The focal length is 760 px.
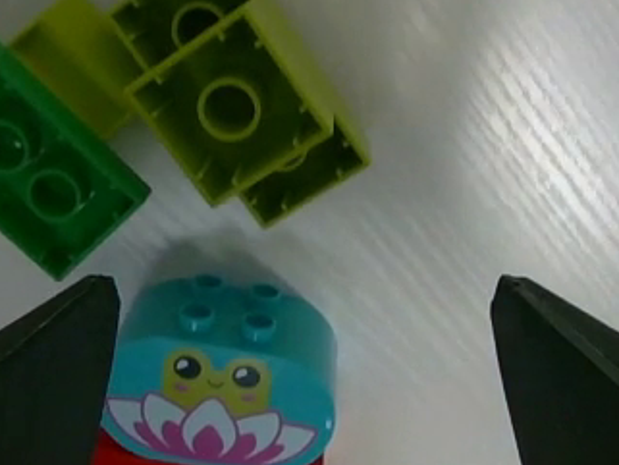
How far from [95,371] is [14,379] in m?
0.037

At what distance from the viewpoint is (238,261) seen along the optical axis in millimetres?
214

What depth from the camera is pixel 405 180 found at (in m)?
0.201

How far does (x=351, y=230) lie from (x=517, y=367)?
3.19 inches

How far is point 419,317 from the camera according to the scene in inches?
8.58

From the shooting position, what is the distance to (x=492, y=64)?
0.188 meters

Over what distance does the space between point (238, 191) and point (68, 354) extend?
0.053 metres

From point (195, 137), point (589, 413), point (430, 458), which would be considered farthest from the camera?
point (430, 458)

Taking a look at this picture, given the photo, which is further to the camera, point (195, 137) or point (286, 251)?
point (286, 251)

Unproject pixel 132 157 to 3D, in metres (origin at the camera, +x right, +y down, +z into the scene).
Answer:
(-0.047, -0.020, 0.202)

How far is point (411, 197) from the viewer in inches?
8.01

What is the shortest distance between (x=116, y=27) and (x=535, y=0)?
100mm

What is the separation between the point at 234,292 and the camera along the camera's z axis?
20.9 centimetres

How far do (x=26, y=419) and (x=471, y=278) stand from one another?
0.450ft

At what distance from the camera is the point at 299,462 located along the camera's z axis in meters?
0.203

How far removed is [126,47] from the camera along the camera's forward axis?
0.183 meters

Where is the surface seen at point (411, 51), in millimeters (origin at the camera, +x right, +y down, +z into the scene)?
(26, -46, 188)

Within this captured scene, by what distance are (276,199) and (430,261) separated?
0.056m

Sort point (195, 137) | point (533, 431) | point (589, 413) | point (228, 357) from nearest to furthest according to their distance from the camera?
point (589, 413)
point (533, 431)
point (195, 137)
point (228, 357)

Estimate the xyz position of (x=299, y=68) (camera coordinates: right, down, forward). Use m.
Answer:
(-0.002, -0.035, 0.160)

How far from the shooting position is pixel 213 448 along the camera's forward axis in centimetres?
20.2

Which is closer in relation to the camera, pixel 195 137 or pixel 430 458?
pixel 195 137

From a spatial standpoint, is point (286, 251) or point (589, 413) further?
point (286, 251)
